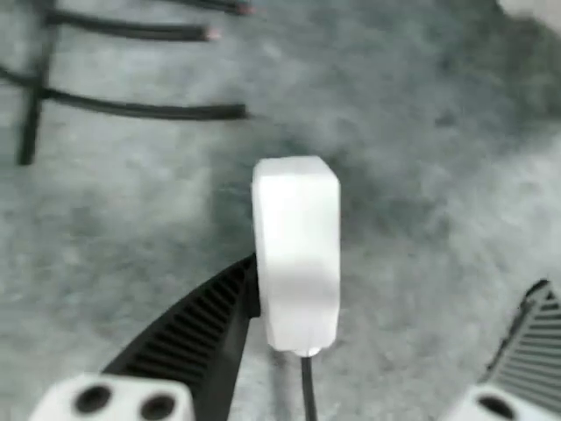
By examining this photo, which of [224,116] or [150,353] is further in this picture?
[224,116]

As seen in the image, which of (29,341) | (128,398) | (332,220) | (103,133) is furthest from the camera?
(29,341)

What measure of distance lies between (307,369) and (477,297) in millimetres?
60

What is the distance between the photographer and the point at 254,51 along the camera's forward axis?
11.0cm

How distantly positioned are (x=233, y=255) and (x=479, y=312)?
0.082m

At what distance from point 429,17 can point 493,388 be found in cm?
8.9

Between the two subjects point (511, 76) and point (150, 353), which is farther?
point (511, 76)

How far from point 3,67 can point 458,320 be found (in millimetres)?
155

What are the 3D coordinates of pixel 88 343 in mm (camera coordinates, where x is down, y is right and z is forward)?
(47, -68, 141)

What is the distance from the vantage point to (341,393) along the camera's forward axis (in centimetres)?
14.2

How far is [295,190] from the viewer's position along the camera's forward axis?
0.096m

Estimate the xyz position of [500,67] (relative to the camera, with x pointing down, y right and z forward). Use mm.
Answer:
(-39, 59, 107)

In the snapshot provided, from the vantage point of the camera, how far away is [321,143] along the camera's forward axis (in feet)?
0.380

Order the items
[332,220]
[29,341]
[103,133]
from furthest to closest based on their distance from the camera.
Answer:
[29,341]
[103,133]
[332,220]

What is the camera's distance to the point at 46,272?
0.133 meters

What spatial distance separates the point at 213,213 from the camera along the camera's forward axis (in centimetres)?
12.4

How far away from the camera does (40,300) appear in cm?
13.6

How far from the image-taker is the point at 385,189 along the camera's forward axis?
119 millimetres

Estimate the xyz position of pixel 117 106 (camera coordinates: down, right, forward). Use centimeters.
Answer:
(-2.9, -4.6, 11.3)

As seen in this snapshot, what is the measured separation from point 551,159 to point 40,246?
159mm

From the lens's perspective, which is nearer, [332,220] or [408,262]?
[332,220]

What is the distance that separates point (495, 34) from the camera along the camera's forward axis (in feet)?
0.342

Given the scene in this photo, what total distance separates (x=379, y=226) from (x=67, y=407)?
92 millimetres
